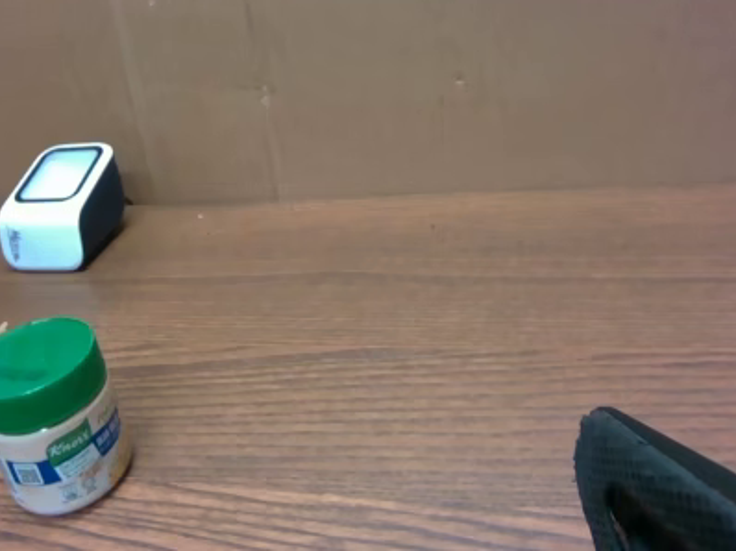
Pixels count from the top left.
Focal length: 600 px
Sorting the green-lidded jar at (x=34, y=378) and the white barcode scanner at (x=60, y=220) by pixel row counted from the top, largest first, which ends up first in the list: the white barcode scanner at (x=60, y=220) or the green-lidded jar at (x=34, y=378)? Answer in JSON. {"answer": "the green-lidded jar"}
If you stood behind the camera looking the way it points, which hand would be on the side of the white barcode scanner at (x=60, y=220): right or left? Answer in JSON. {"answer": "left"}
